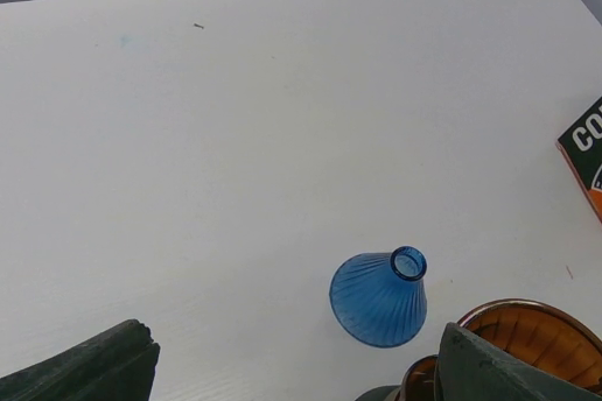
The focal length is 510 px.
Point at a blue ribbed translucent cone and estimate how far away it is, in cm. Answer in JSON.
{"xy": [377, 282], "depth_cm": 42.3}
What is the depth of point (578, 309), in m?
0.520
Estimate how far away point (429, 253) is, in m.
0.512
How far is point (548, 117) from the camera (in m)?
0.630
